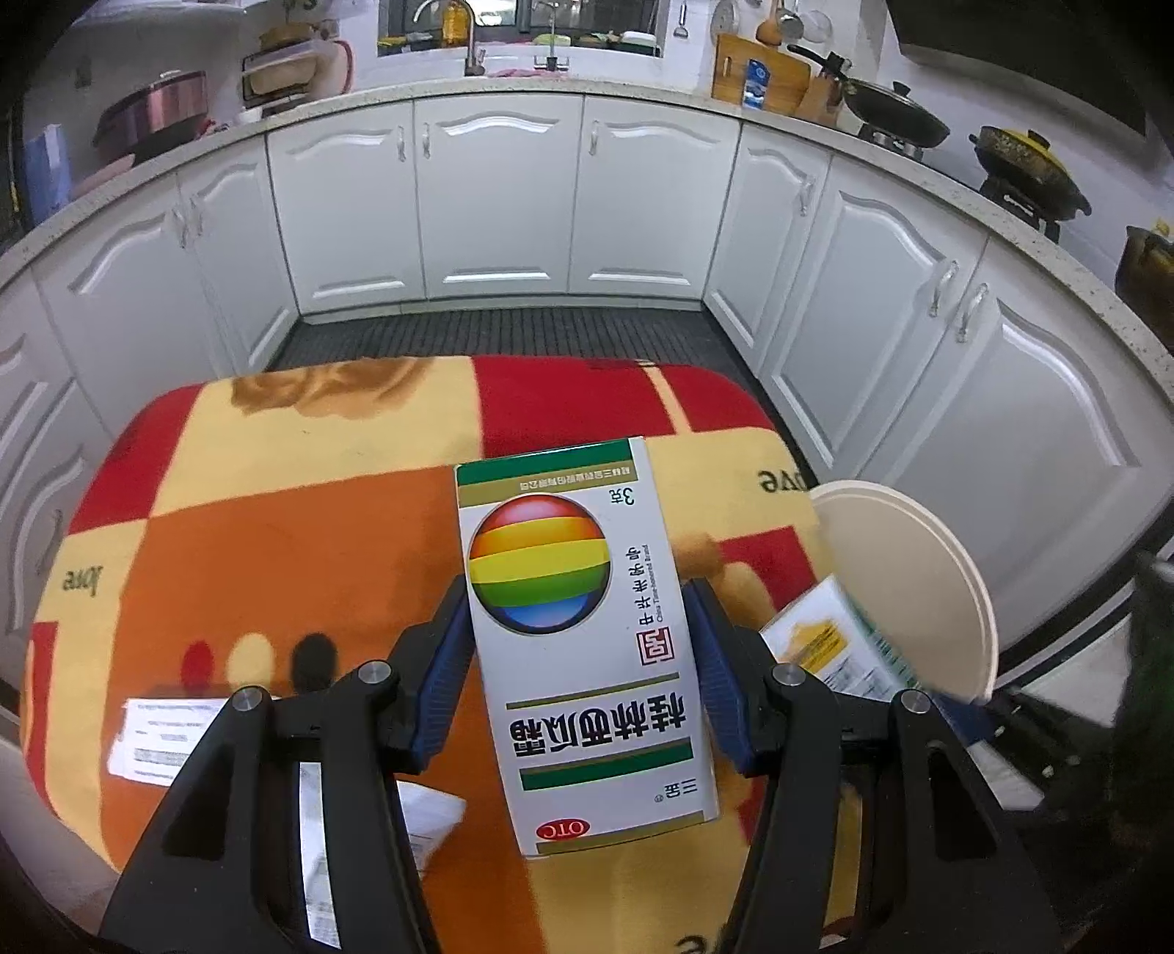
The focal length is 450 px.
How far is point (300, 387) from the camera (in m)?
0.300
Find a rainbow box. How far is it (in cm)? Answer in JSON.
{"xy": [585, 650], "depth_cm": 9.6}
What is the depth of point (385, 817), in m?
0.045
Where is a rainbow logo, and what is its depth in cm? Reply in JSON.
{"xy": [540, 564], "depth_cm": 10.2}
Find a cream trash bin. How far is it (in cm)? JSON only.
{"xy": [902, 568], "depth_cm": 38.8}
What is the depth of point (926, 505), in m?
0.602
